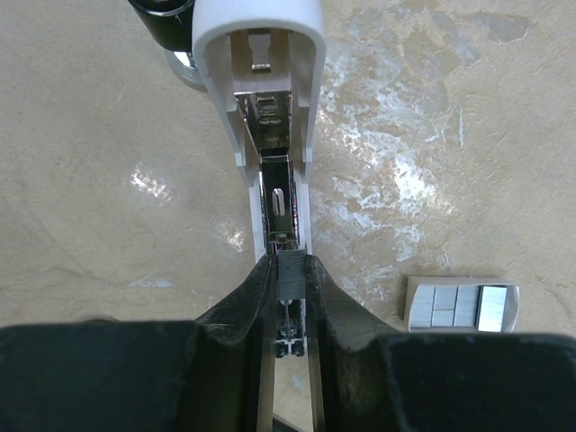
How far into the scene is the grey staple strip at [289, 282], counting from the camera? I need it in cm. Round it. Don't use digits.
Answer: Fifteen centimetres.
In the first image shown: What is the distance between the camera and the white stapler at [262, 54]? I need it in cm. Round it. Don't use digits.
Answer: Eight centimetres.
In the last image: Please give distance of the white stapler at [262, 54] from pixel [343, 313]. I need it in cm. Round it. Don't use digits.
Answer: Six centimetres.
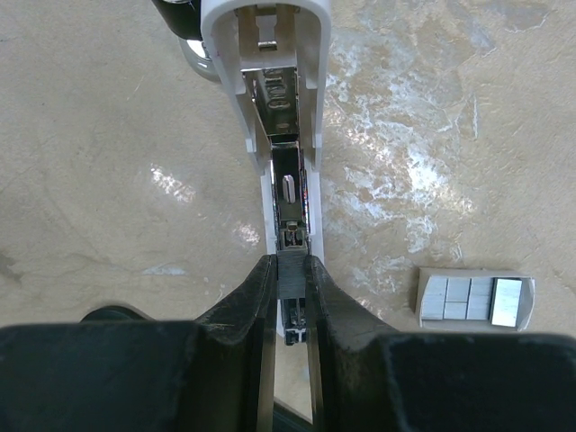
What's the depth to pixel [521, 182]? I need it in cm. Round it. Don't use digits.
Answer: Nineteen centimetres.
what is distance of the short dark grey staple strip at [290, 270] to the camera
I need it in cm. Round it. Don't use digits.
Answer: Fourteen centimetres.
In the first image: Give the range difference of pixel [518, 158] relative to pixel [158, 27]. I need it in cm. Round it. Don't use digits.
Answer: Seven centimetres.
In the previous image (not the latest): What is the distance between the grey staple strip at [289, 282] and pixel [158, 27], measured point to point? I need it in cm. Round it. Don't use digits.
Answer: Eleven centimetres.
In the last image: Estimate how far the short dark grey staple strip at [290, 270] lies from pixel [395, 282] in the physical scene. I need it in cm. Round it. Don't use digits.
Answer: Eight centimetres.
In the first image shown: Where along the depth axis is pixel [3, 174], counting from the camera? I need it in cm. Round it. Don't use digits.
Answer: Eighteen centimetres.
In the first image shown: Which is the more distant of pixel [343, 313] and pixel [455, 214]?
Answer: Pixel [455, 214].
